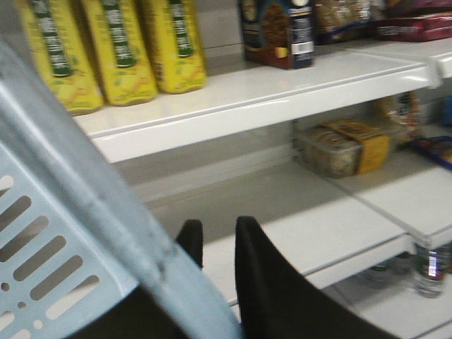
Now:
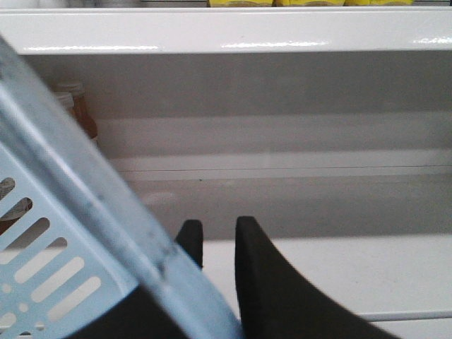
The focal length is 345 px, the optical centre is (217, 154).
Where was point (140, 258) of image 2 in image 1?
on the gripper
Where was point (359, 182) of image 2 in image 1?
[214, 191]
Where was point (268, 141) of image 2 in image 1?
[138, 173]
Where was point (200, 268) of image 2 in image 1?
on the gripper
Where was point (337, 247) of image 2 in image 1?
hidden
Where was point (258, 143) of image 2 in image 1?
[130, 176]
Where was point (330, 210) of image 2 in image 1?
hidden
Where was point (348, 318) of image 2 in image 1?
on the gripper
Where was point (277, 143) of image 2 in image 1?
[146, 172]
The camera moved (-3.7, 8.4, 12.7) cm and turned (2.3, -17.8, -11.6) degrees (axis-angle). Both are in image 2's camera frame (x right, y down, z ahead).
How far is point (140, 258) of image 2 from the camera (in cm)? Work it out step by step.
Match in image 1: it moves with the camera, so can't triangulate
Estimated depth ≈ 7.1 cm
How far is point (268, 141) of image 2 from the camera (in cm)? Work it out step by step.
Match in image 1: (138, 173)
Lens distortion: small
With the camera's turn undone = (138, 173) rotated by (-2.3, 17.8, 11.6) degrees = (242, 181)
Parallax in y = 181 − 141 = 40 px
Pixels from centre = 181 − 154 = 27 px
Depth = (focal length × move down − pixels from centre × move ahead) / parallax = (345 × 8.4 − 27 × 12.7) / 40 = (2898 − 342.9) / 40 = 2555.1 / 40 = 63.9 cm
